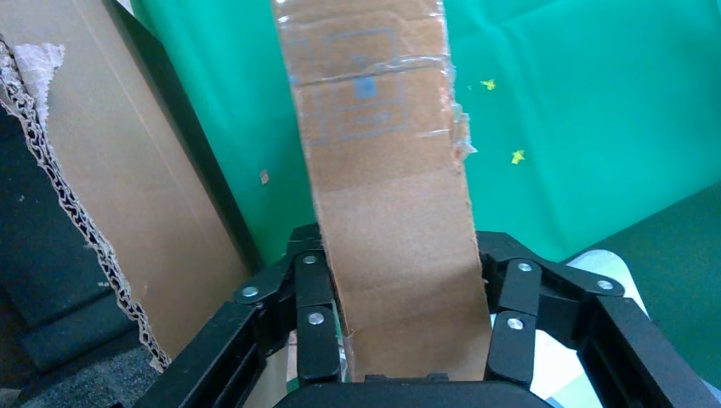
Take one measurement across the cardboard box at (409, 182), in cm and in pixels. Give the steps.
Physical size ≈ 4.8 cm
Endpoints: (313, 201), (464, 172)
Apparent size = sqrt((464 - 313)^2 + (201 - 172)^2) = 154 px
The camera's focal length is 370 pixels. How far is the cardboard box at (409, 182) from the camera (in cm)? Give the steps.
Distance = focal length * physical size / apparent size = 370 * 4.8 / 154 = 11.5 cm
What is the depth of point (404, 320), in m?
0.12
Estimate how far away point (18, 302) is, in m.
0.32
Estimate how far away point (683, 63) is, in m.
0.40
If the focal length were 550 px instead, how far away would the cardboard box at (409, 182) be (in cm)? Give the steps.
Distance = focal length * physical size / apparent size = 550 * 4.8 / 154 = 17.1 cm
